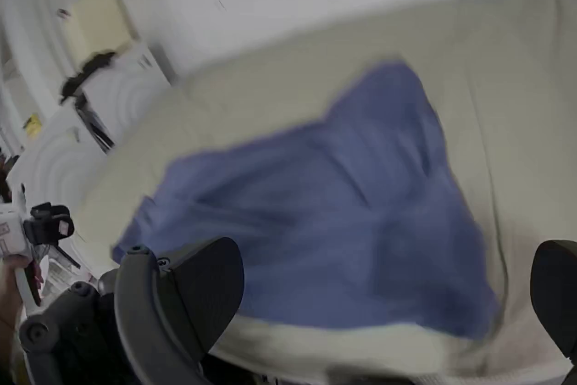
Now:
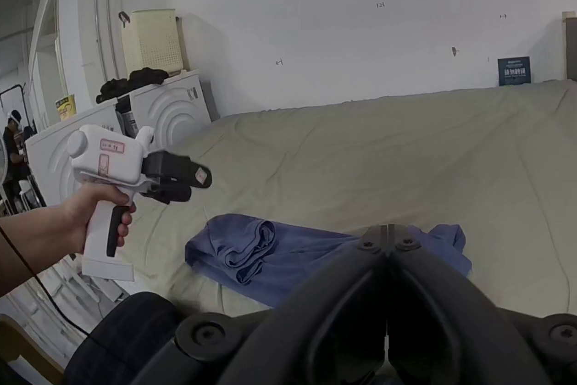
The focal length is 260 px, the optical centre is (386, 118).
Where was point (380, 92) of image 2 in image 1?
[329, 14]
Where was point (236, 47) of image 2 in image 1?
[176, 2]
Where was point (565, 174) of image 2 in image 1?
[522, 103]
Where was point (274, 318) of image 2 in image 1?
on the gripper
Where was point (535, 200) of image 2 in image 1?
[476, 142]
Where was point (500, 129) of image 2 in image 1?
[448, 44]
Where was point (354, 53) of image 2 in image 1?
out of view
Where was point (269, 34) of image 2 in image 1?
out of view
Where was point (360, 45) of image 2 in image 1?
out of view
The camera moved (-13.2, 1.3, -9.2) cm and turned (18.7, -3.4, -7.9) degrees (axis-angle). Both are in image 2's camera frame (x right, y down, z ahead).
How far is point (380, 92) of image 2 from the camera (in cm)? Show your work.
Match in image 1: (329, 14)
Lens distortion: too large to triangulate
Depth ≈ 139.2 cm
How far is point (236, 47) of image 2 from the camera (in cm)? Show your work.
Match in image 1: (176, 2)
Lens distortion: too large to triangulate
Depth ≈ 144.6 cm
